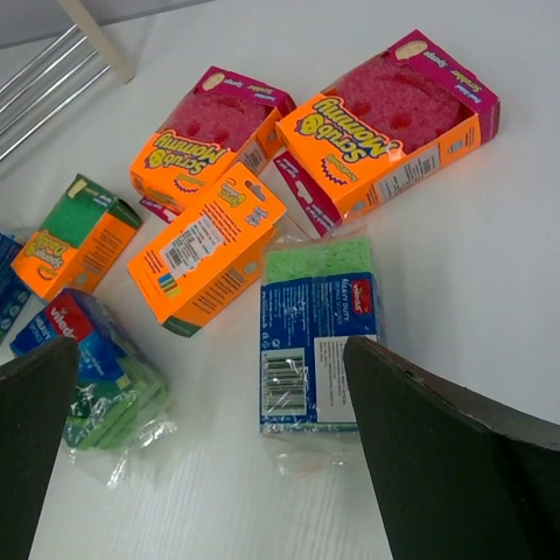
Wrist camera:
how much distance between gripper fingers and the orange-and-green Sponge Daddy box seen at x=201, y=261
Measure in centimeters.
21.3
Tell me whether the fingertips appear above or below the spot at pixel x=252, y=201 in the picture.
below
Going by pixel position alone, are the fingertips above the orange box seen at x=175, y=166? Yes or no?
no
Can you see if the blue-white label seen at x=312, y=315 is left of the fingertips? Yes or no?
no
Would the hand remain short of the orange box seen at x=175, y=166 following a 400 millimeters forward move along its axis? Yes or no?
no
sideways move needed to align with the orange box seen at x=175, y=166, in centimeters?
left by 3.7
